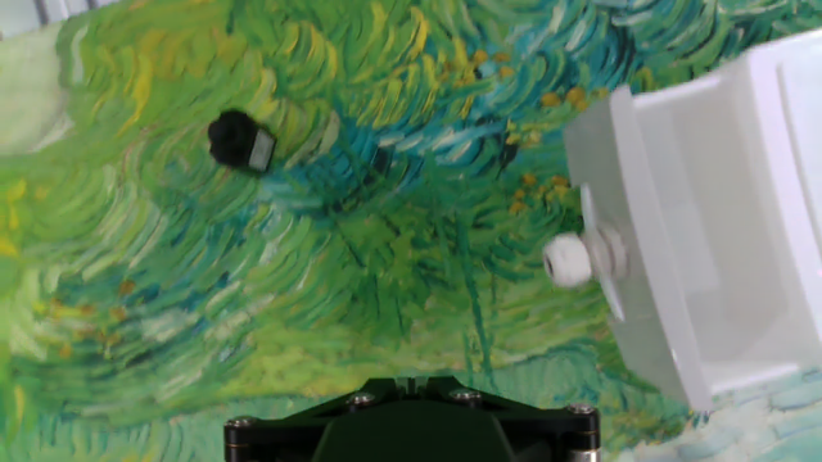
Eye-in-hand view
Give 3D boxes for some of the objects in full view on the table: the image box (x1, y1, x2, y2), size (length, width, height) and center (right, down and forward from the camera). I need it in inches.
- black plastic knob: [208, 109, 276, 173], [1.4, 1.3, 3.4], [-4.5, -2.3, 16.2] in

